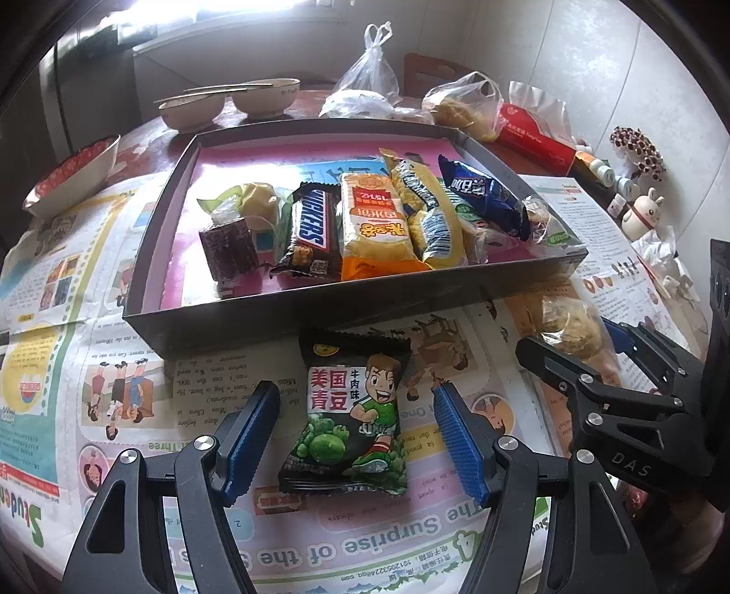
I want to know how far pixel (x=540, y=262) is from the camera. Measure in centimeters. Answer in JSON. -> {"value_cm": 15.0}
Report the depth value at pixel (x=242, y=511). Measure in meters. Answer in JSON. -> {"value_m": 0.090}
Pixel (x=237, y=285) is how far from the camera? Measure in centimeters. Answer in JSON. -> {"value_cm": 14.0}
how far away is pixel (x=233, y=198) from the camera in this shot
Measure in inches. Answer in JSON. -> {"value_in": 5.1}
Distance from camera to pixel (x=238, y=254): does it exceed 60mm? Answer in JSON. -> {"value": true}
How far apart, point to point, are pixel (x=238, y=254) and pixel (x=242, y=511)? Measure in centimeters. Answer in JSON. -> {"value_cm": 12.1}
